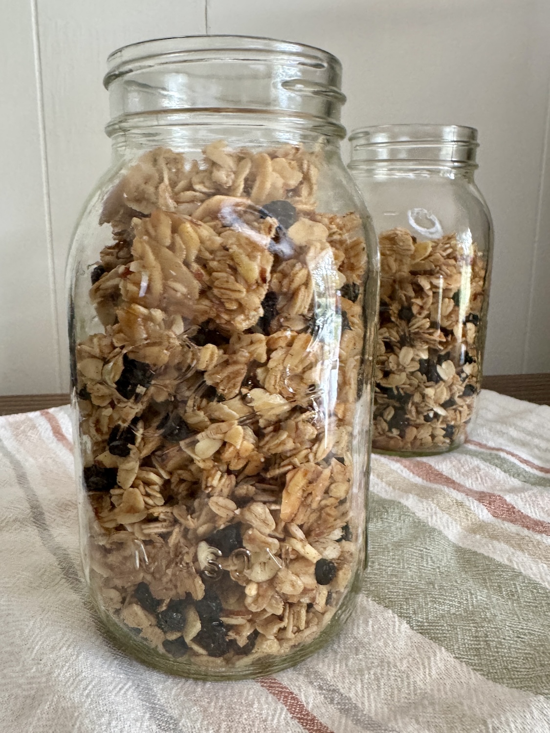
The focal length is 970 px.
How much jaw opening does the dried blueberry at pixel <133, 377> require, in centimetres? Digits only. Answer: 1.1
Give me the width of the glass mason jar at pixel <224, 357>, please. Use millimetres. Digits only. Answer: 111
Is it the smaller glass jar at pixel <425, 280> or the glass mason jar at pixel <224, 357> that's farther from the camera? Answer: smaller glass jar
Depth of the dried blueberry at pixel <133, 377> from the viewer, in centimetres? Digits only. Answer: 35.7
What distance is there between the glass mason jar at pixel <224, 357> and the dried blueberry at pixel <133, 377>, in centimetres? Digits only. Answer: 3.6
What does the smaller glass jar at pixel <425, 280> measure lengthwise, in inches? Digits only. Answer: 8.0
